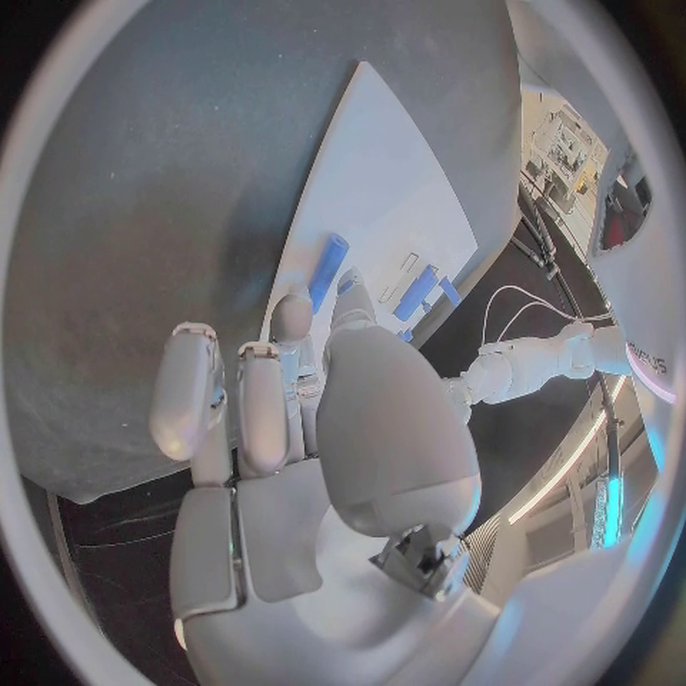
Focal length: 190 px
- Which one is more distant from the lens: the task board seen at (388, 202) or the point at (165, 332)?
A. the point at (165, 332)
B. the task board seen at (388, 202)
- B
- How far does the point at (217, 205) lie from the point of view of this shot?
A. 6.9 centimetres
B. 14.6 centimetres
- A
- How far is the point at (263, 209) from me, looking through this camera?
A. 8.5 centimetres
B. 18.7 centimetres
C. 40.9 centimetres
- A
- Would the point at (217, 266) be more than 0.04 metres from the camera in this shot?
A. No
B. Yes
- B
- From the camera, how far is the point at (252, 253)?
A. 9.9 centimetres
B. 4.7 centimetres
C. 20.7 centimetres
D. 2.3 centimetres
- A
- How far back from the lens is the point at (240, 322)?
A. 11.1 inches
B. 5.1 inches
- B
